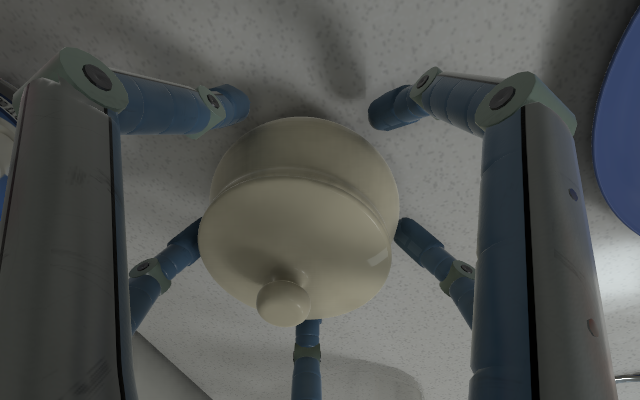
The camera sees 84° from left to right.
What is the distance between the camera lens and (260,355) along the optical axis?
317mm

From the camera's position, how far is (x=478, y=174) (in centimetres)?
18.8

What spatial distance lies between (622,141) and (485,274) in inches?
6.13

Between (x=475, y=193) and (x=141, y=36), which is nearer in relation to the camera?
(x=141, y=36)

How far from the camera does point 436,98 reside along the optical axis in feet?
0.335

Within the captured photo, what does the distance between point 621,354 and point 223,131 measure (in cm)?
32.5

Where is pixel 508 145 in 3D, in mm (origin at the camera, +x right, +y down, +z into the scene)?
(33, -10, 63)

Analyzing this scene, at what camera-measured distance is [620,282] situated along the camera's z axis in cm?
22.3

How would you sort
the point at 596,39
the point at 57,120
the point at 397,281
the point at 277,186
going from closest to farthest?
the point at 57,120 → the point at 277,186 → the point at 596,39 → the point at 397,281

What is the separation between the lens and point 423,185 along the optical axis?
0.196 m

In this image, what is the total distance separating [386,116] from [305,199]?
0.048m

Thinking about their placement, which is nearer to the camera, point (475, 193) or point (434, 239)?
point (434, 239)

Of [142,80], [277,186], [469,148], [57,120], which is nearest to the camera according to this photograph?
[57,120]

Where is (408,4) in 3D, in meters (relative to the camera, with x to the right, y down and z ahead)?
(0.036, -0.080, 0.145)

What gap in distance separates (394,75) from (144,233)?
188mm

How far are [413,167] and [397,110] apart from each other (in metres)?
0.064

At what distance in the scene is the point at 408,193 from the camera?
200 mm

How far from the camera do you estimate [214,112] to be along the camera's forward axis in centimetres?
11.1

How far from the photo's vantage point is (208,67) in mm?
169

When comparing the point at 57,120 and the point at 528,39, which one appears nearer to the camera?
the point at 57,120

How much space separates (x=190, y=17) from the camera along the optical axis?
6.16 inches

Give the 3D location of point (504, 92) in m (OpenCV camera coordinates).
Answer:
(0.038, -0.022, 0.073)

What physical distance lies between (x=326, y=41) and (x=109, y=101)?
0.367 ft
